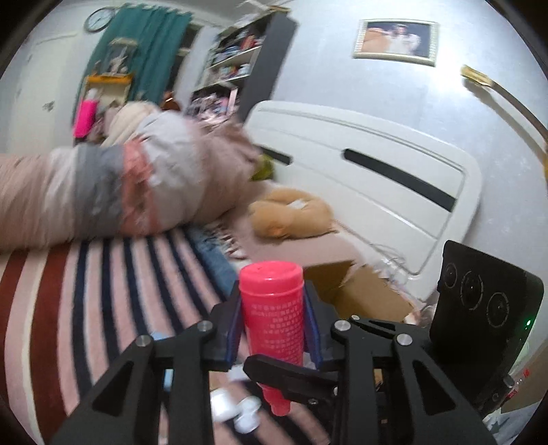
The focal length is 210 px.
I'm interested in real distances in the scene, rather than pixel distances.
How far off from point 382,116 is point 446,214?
569 millimetres

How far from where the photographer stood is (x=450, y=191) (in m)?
0.529

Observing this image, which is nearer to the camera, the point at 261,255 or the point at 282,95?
the point at 261,255

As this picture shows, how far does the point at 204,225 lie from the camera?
28.70 inches

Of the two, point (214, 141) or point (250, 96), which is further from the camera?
point (250, 96)

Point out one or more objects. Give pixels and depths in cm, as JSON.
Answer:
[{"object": "red plastic bottle", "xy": [272, 318], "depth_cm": 9.6}, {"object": "white headboard", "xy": [377, 178], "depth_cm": 73.9}, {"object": "striped blanket", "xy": [103, 294], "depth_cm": 31.9}, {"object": "tan plush toy", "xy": [291, 216], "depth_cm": 62.5}, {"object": "rolled duvet", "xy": [103, 192], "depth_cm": 39.5}, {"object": "open cardboard box", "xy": [363, 291], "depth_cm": 38.1}]

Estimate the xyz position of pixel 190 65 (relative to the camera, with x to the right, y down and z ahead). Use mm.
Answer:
(-1109, -2236, 2009)

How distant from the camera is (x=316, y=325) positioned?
0.085 meters

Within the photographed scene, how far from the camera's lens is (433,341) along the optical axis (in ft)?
0.312

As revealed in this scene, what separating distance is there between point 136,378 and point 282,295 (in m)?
0.073

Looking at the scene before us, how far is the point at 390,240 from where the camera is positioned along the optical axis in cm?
69.8

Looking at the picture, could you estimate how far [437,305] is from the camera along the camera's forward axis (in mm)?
104

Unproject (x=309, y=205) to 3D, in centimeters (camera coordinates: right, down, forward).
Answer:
(13.0, -9.7, 75.3)

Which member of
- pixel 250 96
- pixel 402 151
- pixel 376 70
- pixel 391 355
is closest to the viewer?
pixel 391 355

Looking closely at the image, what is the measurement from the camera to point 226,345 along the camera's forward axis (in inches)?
2.92

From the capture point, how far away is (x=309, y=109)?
988 millimetres

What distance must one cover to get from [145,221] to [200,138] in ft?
0.928

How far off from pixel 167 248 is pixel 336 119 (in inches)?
35.41
